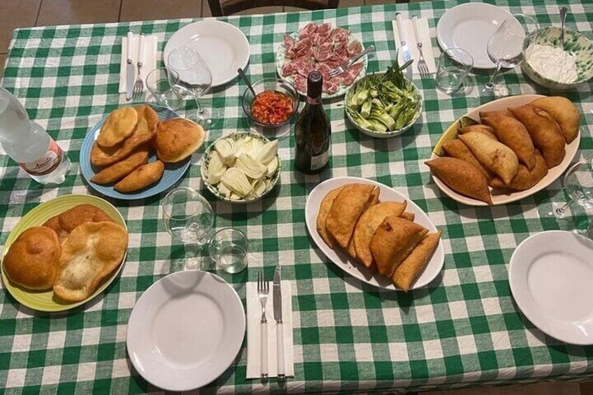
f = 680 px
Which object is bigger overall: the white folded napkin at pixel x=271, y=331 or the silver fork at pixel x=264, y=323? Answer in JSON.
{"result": "silver fork"}

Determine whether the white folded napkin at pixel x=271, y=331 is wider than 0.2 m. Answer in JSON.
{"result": false}

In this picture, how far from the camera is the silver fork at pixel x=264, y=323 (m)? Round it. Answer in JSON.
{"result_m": 1.4}

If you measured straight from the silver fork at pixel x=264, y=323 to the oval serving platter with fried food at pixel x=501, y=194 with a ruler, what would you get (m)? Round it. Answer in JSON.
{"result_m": 0.6}

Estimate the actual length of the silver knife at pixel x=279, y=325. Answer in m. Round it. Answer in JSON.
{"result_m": 0.2}

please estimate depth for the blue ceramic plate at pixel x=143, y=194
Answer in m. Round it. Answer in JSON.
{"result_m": 1.5}

